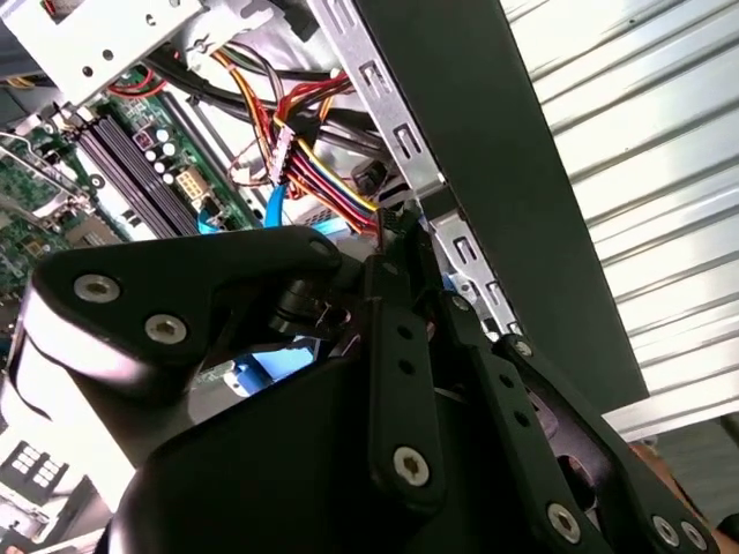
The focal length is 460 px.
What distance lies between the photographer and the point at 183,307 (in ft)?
0.250

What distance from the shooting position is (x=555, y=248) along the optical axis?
0.165 meters

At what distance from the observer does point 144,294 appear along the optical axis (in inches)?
2.93

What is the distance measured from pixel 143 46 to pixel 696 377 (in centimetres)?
48.7

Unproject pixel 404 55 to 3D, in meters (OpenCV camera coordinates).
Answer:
(0.011, -0.065, 0.136)

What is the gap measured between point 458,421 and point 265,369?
15.6cm

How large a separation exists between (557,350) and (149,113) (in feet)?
0.938

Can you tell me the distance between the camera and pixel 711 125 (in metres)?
0.302

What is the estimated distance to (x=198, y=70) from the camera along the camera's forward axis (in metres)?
0.269

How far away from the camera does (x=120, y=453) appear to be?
0.209 ft

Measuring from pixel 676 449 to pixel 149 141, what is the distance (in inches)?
71.02

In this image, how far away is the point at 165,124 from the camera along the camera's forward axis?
304mm

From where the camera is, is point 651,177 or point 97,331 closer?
point 97,331

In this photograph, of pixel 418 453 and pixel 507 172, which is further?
pixel 507 172

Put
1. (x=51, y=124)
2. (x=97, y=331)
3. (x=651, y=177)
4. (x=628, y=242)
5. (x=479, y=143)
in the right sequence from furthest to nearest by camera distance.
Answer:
(x=628, y=242) → (x=651, y=177) → (x=51, y=124) → (x=479, y=143) → (x=97, y=331)

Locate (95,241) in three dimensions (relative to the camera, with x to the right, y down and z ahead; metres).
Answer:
(-0.214, -0.026, 0.355)

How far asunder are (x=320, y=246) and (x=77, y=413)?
0.063m

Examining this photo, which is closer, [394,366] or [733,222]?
[394,366]

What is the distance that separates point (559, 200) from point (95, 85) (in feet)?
0.535

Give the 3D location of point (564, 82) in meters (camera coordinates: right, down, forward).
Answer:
(0.127, -0.125, 0.294)

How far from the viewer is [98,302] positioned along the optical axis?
69mm

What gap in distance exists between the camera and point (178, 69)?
0.794 ft

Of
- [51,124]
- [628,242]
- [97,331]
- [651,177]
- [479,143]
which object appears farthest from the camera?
[628,242]
